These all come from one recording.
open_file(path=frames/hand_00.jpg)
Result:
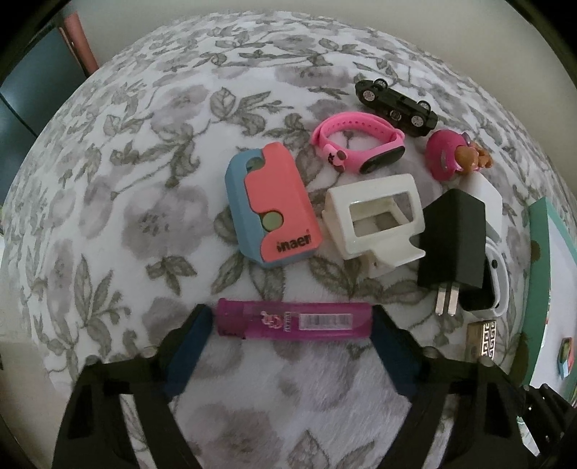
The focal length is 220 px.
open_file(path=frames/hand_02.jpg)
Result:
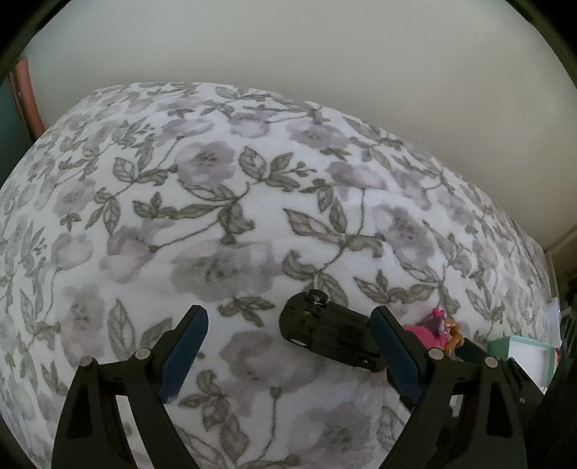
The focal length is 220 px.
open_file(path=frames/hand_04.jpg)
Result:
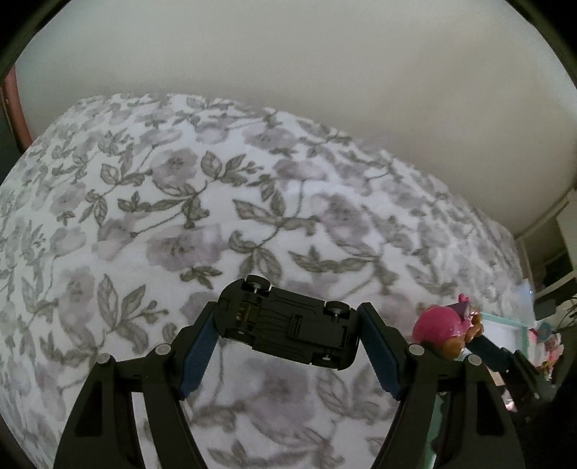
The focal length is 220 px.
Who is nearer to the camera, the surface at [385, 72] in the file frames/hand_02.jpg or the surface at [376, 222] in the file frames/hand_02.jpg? The surface at [376, 222] in the file frames/hand_02.jpg, I think.
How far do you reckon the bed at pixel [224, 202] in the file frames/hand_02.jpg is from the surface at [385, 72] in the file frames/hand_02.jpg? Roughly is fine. 31 centimetres or so.
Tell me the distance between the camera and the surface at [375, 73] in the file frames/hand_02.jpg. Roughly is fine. It's roughly 24 centimetres from the lens.
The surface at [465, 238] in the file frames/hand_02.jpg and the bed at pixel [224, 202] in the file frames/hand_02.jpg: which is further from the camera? It's the surface at [465, 238] in the file frames/hand_02.jpg.
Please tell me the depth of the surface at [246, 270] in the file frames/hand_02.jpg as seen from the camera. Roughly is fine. The depth is 16 centimetres.
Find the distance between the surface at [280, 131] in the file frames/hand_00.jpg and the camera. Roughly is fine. The surface at [280, 131] in the file frames/hand_00.jpg sits about 15 centimetres away.
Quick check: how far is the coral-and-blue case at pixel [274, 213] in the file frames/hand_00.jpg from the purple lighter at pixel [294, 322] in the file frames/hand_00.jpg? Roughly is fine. Estimated: 6 centimetres.
